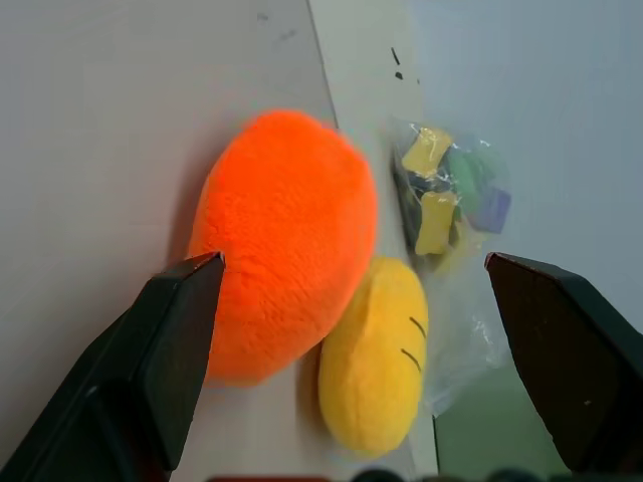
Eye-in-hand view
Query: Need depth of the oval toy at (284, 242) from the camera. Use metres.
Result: The camera is 0.121 metres from the oval toy at (284, 242).
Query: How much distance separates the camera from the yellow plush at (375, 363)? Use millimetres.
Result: The yellow plush at (375, 363) sits about 181 millimetres away.
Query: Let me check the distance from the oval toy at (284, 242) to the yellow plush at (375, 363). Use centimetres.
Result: Around 8.9 centimetres.
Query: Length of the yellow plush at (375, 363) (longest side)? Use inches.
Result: Looks like 4.1 inches.
